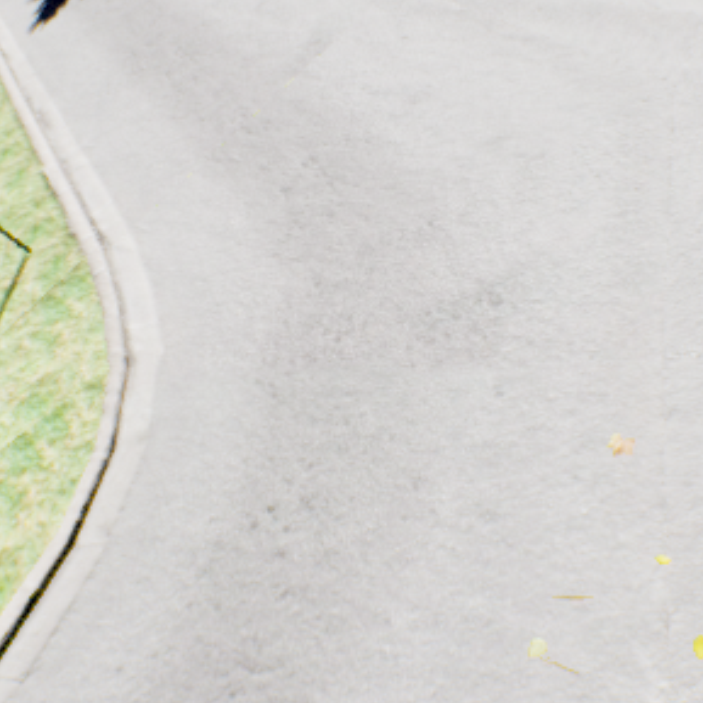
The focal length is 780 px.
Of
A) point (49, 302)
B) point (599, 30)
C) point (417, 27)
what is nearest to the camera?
point (599, 30)

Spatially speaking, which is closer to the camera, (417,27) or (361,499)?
(361,499)

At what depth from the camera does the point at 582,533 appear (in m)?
4.26

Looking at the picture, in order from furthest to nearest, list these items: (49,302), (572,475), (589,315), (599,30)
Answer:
1. (49,302)
2. (599,30)
3. (589,315)
4. (572,475)

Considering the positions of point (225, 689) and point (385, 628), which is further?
point (225, 689)

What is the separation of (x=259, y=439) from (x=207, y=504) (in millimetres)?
571

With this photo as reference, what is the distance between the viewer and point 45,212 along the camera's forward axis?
9458mm

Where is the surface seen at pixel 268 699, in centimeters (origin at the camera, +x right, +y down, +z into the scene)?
(-47, 194, 477)

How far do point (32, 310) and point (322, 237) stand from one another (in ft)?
11.8

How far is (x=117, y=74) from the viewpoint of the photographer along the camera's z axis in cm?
1095

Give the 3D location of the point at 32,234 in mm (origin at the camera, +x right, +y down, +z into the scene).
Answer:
(-3812, -1443, 9303)

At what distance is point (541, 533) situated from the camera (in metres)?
4.38

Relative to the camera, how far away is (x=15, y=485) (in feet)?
22.7

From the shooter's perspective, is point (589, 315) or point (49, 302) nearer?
point (589, 315)

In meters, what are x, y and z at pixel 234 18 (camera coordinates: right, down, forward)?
(-1.56, -4.47, 9.93)

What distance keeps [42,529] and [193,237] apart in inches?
115

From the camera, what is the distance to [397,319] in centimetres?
570

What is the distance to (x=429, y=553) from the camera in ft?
15.3

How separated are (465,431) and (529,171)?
2.13 metres

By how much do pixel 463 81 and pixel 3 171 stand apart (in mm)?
7215

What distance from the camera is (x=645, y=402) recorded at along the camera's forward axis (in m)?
4.42

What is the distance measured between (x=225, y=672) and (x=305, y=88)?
565cm

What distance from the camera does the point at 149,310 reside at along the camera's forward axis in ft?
24.2
